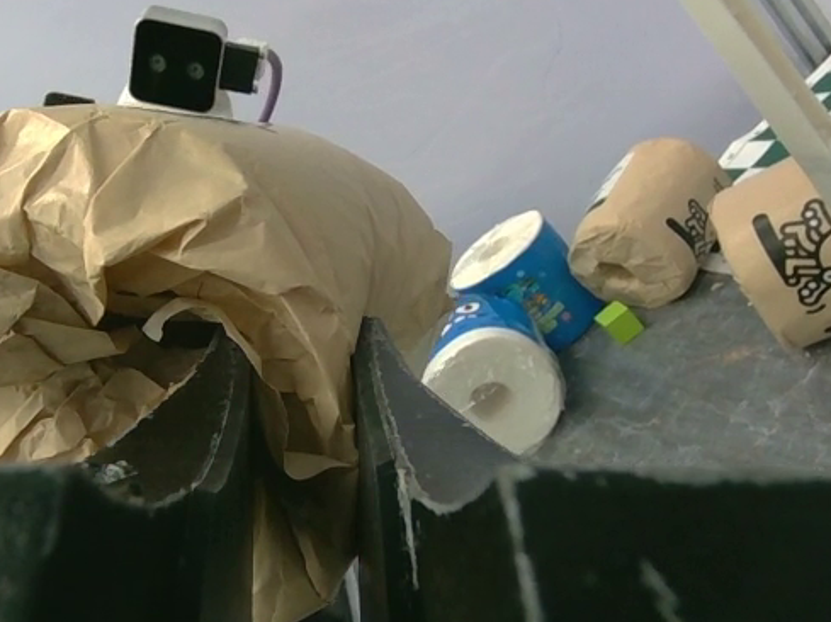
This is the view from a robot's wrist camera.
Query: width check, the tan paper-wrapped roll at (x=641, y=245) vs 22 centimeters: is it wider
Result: no
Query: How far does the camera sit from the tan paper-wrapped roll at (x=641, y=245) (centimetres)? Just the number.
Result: 58.1
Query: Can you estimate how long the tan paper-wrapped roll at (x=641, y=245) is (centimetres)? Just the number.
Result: 14.6
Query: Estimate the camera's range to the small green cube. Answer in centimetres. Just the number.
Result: 60.7
